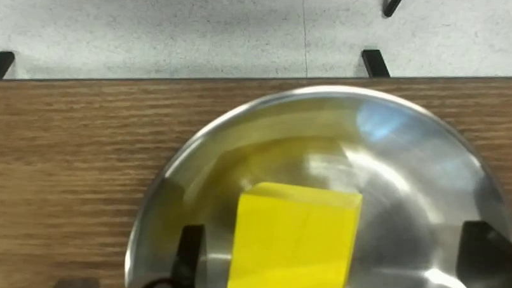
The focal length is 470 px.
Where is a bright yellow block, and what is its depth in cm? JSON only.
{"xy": [297, 220], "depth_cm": 15.3}
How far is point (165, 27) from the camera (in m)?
0.84
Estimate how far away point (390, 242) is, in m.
0.18
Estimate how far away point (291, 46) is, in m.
0.86
